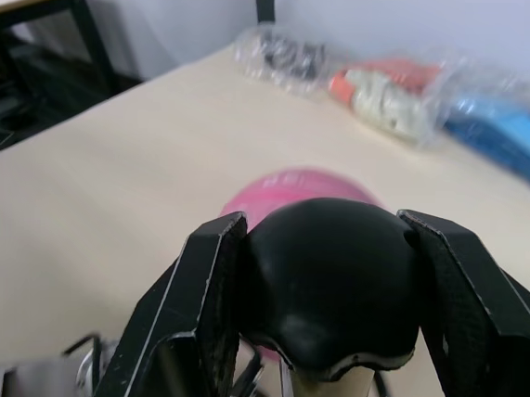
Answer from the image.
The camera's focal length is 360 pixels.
<question>Looking at the black handle at pixel [329, 286], how wide is it?</question>
<answer>0.037 meters</answer>
<question>the depth at the black handle at pixel [329, 286]?</question>
<answer>0.070 meters</answer>
